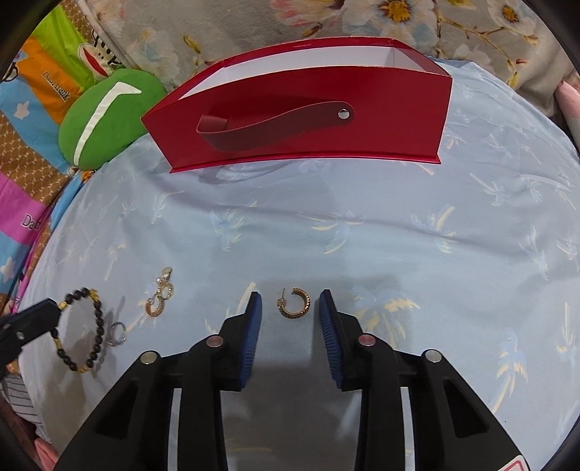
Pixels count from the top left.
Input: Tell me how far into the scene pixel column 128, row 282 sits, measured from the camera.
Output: around 0.17 m
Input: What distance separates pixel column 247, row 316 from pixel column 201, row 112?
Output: around 0.20 m
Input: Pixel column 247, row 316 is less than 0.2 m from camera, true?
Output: yes
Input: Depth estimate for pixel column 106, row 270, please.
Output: around 0.18 m
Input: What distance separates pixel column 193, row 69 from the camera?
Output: around 0.42 m
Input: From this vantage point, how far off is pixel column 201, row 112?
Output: around 0.18 m
